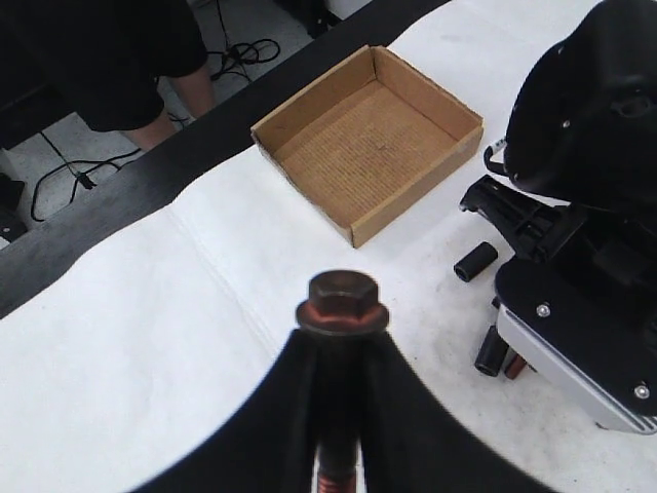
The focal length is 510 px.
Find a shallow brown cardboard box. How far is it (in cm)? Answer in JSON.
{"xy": [370, 145], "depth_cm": 50.0}
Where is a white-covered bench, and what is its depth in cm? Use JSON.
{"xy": [206, 308], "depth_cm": 44.0}
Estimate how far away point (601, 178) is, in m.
0.19
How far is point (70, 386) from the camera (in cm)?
42.4
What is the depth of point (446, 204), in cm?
45.5
